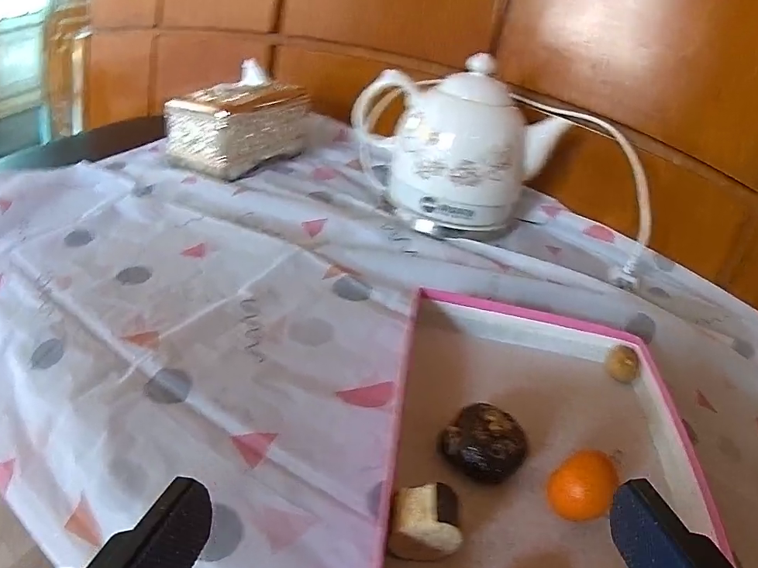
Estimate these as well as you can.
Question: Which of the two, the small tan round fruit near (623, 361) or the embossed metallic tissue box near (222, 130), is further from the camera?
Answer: The embossed metallic tissue box.

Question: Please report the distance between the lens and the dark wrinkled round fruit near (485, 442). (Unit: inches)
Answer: 9.5 inches, roughly.

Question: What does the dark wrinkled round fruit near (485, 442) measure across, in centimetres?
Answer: About 4.3 centimetres, judging by the image.

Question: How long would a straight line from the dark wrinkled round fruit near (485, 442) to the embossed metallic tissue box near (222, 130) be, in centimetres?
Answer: Just about 45.4 centimetres.

